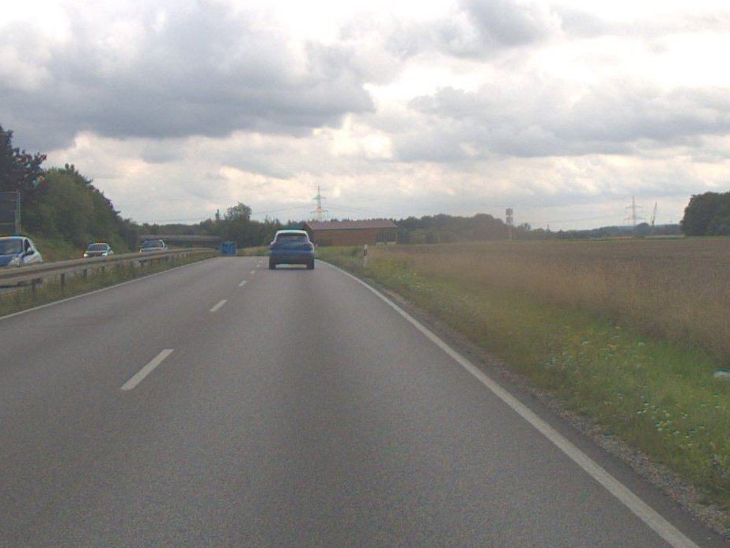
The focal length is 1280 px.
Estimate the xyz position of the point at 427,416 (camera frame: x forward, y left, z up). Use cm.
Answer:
(1060, -51, -112)

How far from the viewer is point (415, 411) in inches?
428

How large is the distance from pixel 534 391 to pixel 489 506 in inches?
207

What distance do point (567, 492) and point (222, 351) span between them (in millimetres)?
9046

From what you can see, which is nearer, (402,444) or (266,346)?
(402,444)

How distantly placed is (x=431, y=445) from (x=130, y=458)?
214 centimetres

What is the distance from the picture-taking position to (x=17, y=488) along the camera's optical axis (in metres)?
7.71

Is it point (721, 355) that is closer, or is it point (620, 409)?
point (620, 409)

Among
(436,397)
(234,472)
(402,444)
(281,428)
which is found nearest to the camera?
(234,472)

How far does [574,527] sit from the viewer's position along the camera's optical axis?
6.70 meters

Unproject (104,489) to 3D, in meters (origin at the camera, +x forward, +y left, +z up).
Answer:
(7.57, 1.54, -1.21)

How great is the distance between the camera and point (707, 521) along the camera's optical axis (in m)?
6.95

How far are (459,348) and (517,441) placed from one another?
7.22 metres

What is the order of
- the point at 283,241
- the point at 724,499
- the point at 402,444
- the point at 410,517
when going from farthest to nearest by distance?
the point at 283,241 → the point at 402,444 → the point at 724,499 → the point at 410,517

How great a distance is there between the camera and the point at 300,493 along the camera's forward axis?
7.51 m

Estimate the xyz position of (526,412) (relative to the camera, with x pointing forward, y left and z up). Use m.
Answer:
(10.91, -1.37, -1.11)

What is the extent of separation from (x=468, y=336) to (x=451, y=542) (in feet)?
41.3

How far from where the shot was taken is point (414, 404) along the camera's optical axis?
1139 cm

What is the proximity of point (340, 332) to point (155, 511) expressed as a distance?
12.3 m

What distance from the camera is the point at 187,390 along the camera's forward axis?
12246mm

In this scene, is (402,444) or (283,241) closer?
(402,444)

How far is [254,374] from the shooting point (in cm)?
1364

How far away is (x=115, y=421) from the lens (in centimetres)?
1023
